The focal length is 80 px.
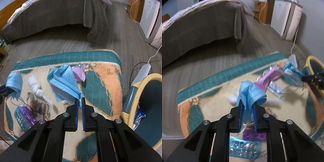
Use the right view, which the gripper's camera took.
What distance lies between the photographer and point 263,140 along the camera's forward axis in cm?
14.4

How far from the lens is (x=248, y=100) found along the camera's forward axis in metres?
0.106

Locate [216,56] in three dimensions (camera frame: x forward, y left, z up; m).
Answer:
(0.659, 0.248, 0.230)

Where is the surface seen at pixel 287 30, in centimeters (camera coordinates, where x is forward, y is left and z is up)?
(70.4, -56.3, 66.1)

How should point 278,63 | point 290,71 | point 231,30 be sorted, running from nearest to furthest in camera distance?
point 290,71 → point 278,63 → point 231,30

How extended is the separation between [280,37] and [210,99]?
42.06 inches

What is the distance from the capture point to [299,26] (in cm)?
61.9

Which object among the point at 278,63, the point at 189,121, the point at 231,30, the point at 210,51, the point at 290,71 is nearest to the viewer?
the point at 290,71

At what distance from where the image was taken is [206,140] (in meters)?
0.044

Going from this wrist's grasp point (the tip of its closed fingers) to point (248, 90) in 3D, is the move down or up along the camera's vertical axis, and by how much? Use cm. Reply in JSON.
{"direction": "up", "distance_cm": 2.4}

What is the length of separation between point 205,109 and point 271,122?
211mm

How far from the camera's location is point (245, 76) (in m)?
0.256

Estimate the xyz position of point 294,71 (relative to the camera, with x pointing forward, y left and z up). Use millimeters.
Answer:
(146, -117, 23)

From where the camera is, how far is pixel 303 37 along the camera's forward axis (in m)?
0.652

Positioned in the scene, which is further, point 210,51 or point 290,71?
point 210,51

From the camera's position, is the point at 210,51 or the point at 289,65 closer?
the point at 289,65

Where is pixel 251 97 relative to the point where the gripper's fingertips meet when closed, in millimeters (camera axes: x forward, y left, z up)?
(-27, -3, 15)

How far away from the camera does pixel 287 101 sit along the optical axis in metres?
0.213

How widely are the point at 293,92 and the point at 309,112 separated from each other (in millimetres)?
102

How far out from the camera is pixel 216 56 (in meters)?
0.655

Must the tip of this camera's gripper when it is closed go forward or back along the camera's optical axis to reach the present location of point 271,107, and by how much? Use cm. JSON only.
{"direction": "forward", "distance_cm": 8.0}

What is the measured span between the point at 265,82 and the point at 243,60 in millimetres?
429

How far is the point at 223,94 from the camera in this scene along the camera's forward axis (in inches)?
9.10

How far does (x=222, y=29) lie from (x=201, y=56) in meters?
0.357

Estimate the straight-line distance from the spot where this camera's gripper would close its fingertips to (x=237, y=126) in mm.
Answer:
67

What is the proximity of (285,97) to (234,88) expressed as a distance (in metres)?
0.170

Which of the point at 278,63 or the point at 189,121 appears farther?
the point at 278,63
